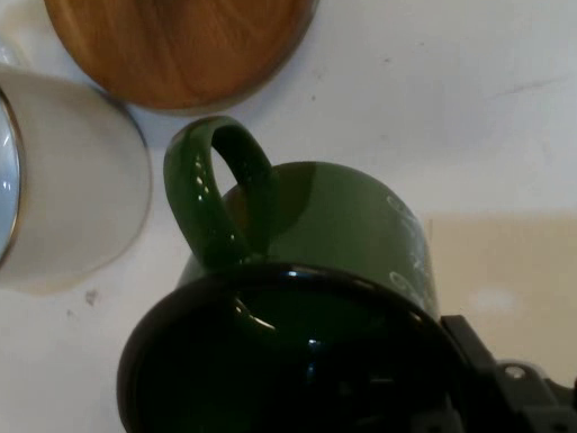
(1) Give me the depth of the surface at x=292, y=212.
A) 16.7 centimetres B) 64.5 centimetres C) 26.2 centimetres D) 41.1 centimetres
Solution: A)
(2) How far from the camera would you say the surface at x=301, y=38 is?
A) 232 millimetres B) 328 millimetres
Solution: B)
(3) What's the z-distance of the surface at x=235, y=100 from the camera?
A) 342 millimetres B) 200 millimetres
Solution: A)
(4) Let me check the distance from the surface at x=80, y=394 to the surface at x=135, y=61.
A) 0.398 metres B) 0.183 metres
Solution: B)
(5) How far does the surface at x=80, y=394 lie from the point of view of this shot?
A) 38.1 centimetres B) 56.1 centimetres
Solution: A)
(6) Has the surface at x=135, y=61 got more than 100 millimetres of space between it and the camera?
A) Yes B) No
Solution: A)
